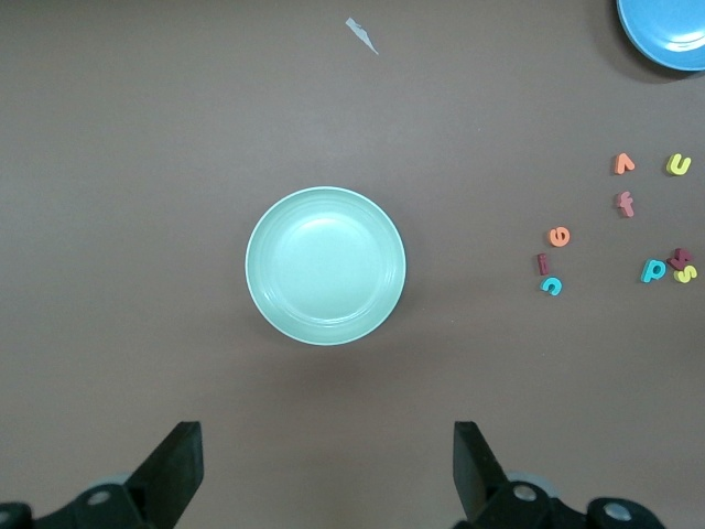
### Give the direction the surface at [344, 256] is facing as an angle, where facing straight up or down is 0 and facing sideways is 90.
2 degrees

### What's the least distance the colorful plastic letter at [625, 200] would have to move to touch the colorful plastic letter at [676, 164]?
0.06 m

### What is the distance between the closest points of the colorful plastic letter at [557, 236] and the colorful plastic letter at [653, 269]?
0.11 m

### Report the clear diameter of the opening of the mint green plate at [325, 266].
0.19 m

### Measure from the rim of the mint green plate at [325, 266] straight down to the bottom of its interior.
0.02 m

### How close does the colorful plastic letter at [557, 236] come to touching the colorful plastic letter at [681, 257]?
0.14 m

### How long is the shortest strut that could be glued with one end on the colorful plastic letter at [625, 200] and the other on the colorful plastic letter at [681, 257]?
0.08 m

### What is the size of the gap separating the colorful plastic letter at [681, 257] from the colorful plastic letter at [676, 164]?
0.09 m

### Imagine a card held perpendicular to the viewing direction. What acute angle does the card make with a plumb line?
83 degrees

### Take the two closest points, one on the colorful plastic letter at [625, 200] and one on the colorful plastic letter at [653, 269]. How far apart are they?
0.06 m

